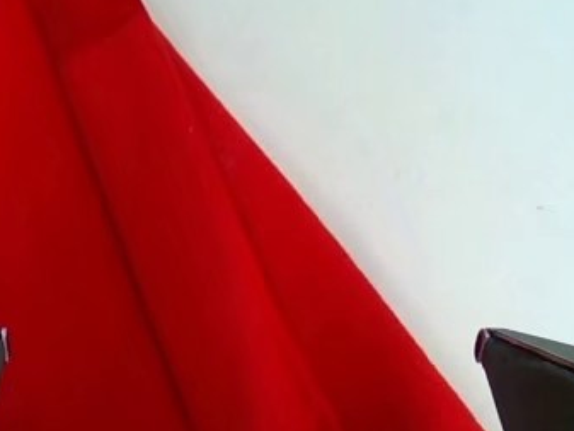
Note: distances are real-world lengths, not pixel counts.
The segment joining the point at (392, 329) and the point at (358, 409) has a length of 2 centimetres.
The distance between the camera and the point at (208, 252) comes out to 15 centimetres.
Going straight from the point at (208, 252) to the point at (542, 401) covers 8 centimetres.
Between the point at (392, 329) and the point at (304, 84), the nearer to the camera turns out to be the point at (392, 329).
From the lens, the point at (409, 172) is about 18 centimetres away.
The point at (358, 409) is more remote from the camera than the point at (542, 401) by 4 centimetres.
